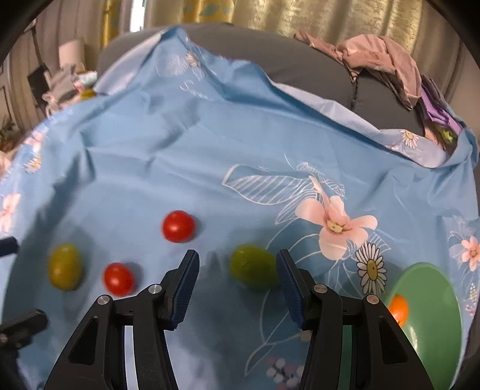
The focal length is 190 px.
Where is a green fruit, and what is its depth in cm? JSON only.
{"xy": [253, 265], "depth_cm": 13.0}
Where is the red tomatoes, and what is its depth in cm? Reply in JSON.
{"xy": [119, 278], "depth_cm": 10.9}
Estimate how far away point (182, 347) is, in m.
0.103
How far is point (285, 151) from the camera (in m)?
0.265
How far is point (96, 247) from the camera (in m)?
0.136
